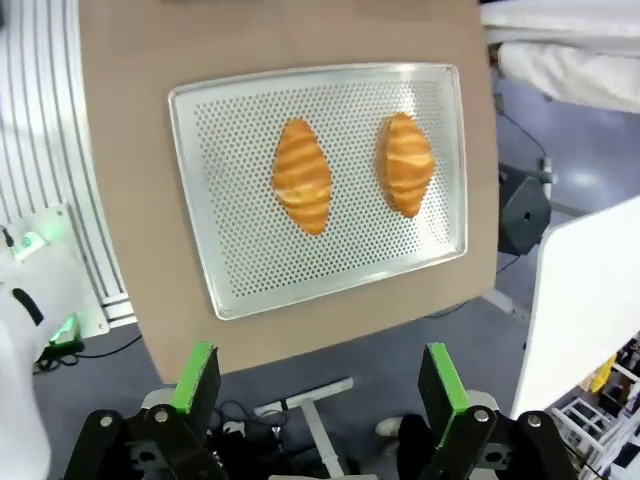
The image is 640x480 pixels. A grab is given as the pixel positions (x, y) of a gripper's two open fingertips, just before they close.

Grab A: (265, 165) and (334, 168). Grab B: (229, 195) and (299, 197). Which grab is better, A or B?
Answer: A

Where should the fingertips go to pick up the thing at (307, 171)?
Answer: [[264, 180], [333, 175]]

